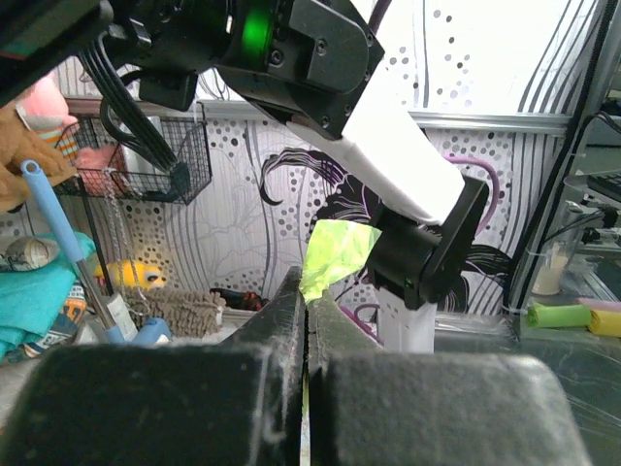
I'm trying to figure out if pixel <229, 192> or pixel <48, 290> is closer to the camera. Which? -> pixel <48, 290>
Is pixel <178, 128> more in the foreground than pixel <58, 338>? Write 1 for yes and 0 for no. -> 0
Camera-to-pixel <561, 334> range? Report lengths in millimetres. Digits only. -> 818
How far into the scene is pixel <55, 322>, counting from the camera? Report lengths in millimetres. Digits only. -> 523
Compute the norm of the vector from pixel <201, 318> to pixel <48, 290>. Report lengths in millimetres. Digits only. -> 328
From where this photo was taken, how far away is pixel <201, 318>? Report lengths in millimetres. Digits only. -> 805
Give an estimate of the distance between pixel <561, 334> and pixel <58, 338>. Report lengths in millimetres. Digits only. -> 956
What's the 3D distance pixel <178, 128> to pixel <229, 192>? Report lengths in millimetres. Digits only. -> 166
